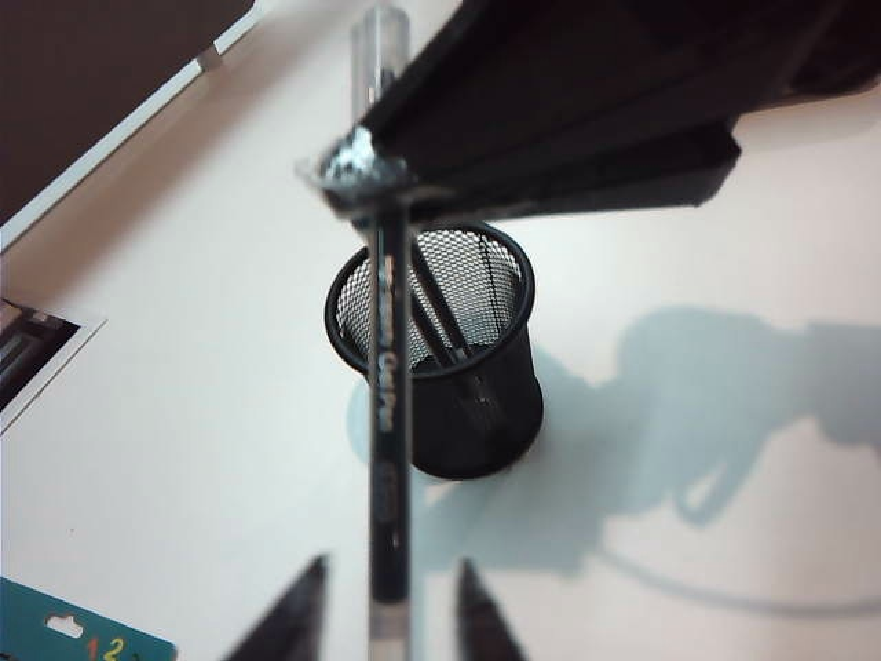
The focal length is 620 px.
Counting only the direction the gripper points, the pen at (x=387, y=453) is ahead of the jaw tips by 3 cm.
